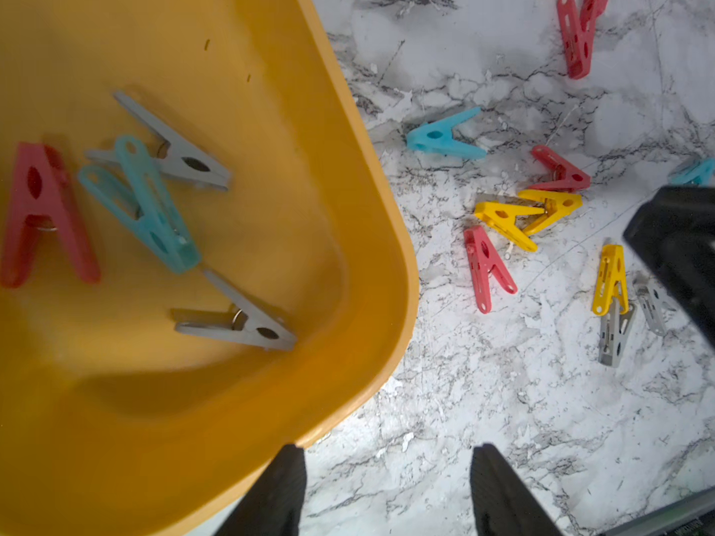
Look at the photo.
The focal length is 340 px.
Give the range difference of the spot at pixel column 624, row 272 relative to the spot at pixel column 470, row 24. Use a full sentence. Answer: Subtracting the depth of the spot at pixel column 470, row 24 from that of the spot at pixel column 624, row 272 gives 3.8 centimetres.
please estimate depth for the spot at pixel column 272, row 124
Use a full sentence. Answer: In camera coordinates, the spot at pixel column 272, row 124 has a depth of 17.6 centimetres.
Quick one: the spot at pixel column 65, row 259 nearer the lens than the spot at pixel column 670, row 220? Answer: Nope.
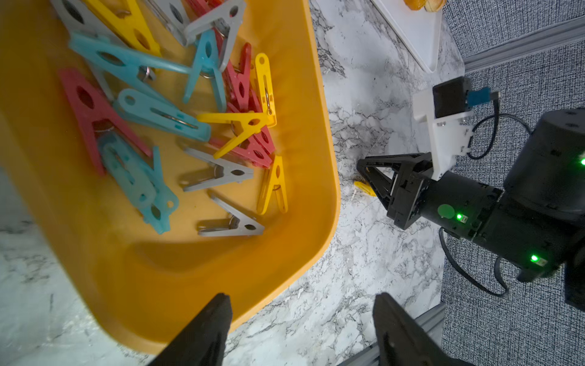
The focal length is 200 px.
Give the range difference of the spot at pixel column 118, row 352 relative to the spot at pixel column 60, row 200. Use a full sentence. Answer: Subtracting the depth of the spot at pixel column 60, row 200 from that of the spot at pixel column 118, row 352 gives 5.4 centimetres.
please estimate depth for the spot at pixel column 288, row 200
Use a full sentence. Answer: In camera coordinates, the spot at pixel column 288, row 200 has a depth of 20.9 centimetres.
Quick one: the spot at pixel column 506, row 231 nearer the lens than the spot at pixel column 62, row 231? Answer: Nope.
